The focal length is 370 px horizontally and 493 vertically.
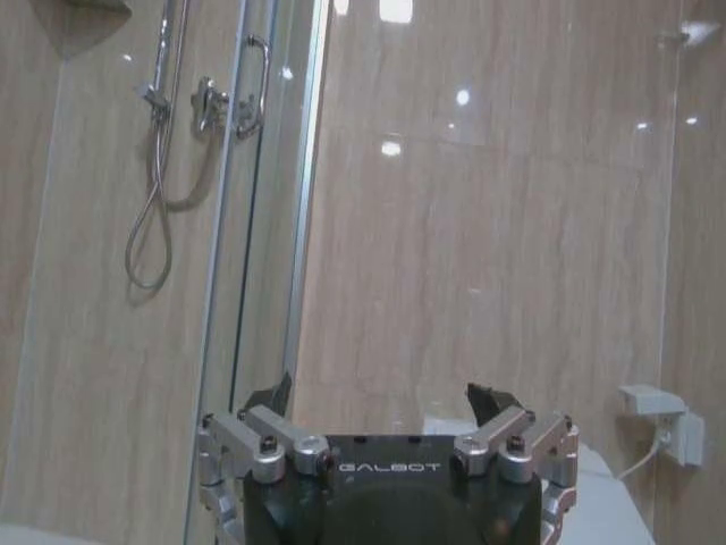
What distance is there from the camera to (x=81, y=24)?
3.313 ft

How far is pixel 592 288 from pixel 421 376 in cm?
54.3

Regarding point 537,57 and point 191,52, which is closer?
point 191,52

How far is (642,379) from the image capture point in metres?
1.047

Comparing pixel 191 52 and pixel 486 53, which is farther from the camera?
pixel 486 53

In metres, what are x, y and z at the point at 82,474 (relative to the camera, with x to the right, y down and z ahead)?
(-0.830, 0.430, 1.080)

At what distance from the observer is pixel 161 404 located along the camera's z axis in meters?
0.997

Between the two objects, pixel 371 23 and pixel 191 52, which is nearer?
pixel 191 52

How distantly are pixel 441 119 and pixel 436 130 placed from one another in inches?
1.19

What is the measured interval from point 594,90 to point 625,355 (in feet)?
1.984

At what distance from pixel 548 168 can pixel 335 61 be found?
71.3 cm

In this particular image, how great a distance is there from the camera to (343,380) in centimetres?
108.8

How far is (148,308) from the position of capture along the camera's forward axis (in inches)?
41.93

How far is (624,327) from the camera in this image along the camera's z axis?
1072mm

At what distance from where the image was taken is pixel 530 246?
111.0cm

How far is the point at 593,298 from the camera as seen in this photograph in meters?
1.088

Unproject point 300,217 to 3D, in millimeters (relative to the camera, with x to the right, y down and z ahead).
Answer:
(-189, -128, 1056)

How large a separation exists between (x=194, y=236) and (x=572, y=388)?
3.704 ft

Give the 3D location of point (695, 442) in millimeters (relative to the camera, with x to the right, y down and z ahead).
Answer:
(804, 301, 900)

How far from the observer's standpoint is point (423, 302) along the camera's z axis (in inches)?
43.42

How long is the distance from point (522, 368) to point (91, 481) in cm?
127.8
